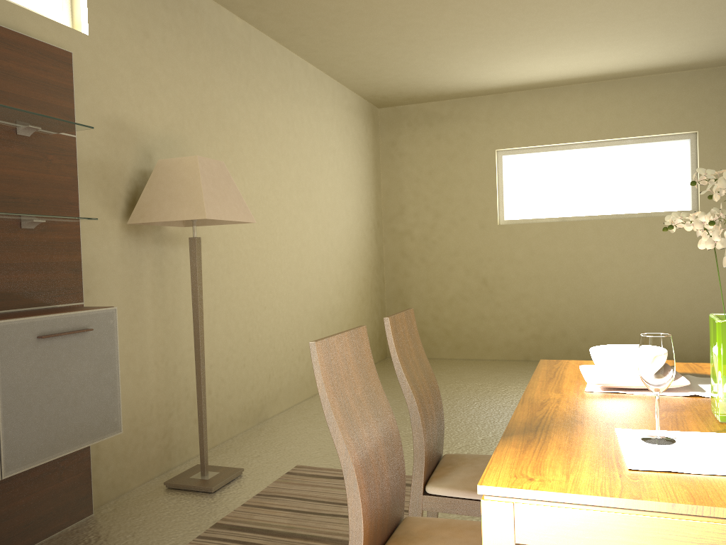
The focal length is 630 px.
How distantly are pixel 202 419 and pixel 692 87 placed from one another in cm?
577

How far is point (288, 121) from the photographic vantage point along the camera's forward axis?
528 cm

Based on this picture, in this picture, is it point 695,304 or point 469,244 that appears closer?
point 695,304

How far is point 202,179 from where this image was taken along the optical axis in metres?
3.27

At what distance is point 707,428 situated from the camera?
4.79 ft

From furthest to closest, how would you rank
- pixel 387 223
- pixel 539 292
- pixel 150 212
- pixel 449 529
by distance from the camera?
pixel 387 223
pixel 539 292
pixel 150 212
pixel 449 529

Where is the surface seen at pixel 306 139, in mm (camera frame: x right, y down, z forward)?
(-503, -1186, 5608)

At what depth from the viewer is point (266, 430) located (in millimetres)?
4527

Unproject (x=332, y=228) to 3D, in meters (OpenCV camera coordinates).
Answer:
(-0.29, -0.43, 6.11)

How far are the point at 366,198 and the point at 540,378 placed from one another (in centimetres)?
510

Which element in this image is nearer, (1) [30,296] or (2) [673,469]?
(2) [673,469]

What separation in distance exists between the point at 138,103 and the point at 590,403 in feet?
9.59

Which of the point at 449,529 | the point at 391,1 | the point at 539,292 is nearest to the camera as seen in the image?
the point at 449,529

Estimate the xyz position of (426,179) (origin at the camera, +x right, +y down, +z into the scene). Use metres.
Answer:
(0.74, -1.08, 7.35)

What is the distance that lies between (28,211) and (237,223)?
1.16 metres

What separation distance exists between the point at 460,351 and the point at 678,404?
562 cm

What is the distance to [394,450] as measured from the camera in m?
1.74

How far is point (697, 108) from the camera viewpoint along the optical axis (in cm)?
636

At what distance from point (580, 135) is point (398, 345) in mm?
5438

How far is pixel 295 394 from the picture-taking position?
5.27 meters

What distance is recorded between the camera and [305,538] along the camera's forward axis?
2736 mm

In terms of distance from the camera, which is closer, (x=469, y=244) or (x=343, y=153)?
(x=343, y=153)

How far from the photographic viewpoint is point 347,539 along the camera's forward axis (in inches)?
107
